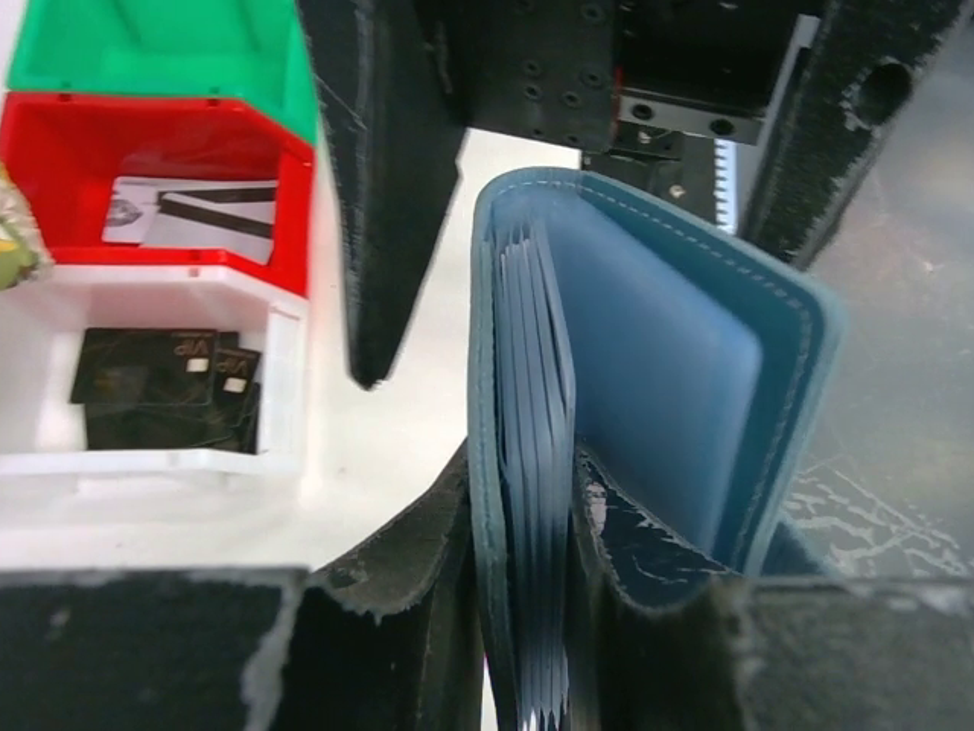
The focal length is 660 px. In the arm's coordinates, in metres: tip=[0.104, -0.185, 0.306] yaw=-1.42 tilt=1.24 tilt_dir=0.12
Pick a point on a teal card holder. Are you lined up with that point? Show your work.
Teal card holder: pixel (656, 351)
Going straight down, the gripper lands at: (526, 449)
Error right in the image ~ 0.019 m
Error up in the image ~ 0.008 m
Image right, in the arm's axes = (cos(yaw), sin(yaw)) = (cos(-1.42), sin(-1.42)) = (0.150, -0.989)
Image up, in the arm's axes = (-sin(yaw), cos(yaw)) = (0.989, 0.150)
Move = error right * image right + error up * image up = 0.019 * (0.150, -0.989) + 0.008 * (0.989, 0.150) = (0.011, -0.018) m
Target = tip + move = (0.104, -0.185) + (0.011, -0.018) = (0.115, -0.203) m
Length of the move = sqrt(0.011**2 + (-0.018)**2) = 0.021 m
Lined up (within 0.02 m)? 0.021 >= 0.02, so no
